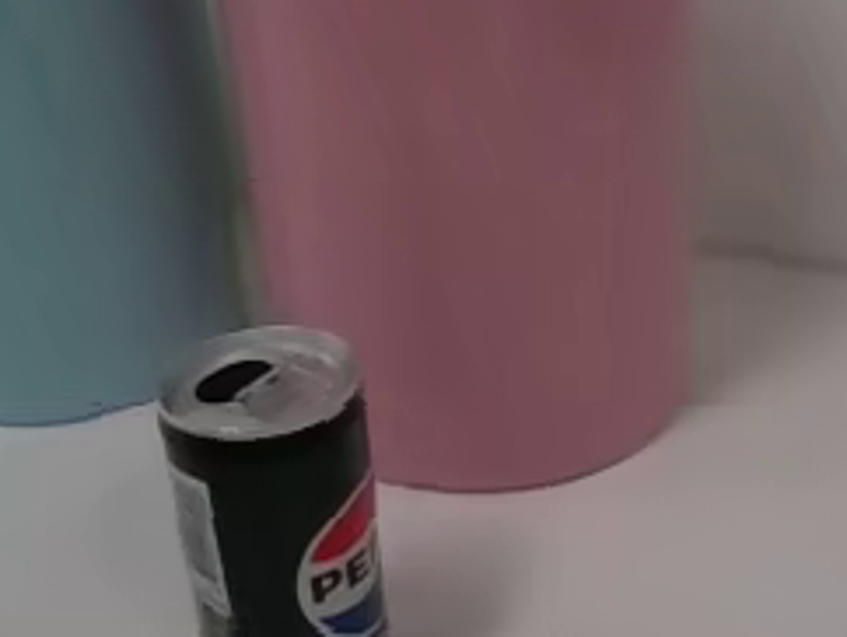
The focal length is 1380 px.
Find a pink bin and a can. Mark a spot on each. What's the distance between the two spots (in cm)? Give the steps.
Pink bin: pixel (453, 99), depth ≈ 39.5 cm
Can: pixel (274, 537), depth ≈ 33.7 cm
Offset in the image plane ≈ 13.1 cm
Depth offset = 39.5 - 33.7 = 5.8 cm
Total distance = √(offset in the image plane² + depth offset²) = √(13.1² + 5.8²) = 14.3 cm
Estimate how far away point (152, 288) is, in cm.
52.9
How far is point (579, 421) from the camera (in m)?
0.46
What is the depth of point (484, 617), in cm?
41.0
